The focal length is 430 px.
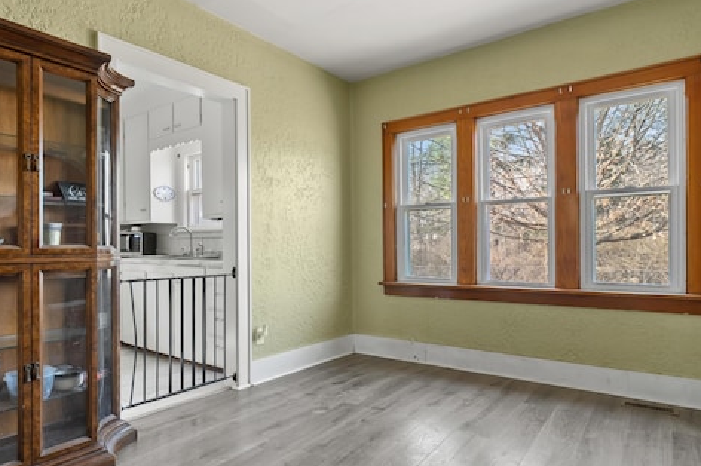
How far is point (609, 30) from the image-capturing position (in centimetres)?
302

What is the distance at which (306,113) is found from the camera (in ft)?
13.1

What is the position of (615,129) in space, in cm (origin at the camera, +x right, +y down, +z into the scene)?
(193, -75, 306)

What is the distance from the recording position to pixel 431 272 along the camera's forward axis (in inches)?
157

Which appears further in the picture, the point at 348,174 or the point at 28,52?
the point at 348,174

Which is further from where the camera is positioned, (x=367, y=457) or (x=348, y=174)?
(x=348, y=174)

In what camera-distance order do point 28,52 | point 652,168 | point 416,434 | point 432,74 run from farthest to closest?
point 432,74
point 652,168
point 416,434
point 28,52

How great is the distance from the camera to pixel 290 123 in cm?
382

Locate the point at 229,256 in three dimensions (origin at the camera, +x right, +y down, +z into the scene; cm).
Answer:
(-92, 18, 335)

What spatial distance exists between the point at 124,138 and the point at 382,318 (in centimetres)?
378

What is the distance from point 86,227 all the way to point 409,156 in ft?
9.30

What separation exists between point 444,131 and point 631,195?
5.32ft

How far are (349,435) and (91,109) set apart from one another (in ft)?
7.13

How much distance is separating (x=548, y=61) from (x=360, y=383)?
2.89m

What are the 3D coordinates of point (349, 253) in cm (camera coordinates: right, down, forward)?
(0, 21, 448)

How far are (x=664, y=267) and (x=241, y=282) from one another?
3.02 m

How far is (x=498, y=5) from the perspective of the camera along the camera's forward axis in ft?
9.89

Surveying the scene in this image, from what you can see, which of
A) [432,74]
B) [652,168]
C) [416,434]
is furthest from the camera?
[432,74]

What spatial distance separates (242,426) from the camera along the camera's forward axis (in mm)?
2597

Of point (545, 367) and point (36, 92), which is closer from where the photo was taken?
point (36, 92)

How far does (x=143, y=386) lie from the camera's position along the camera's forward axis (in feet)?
10.4

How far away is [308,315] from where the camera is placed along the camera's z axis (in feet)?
12.9

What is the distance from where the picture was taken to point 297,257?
3849mm
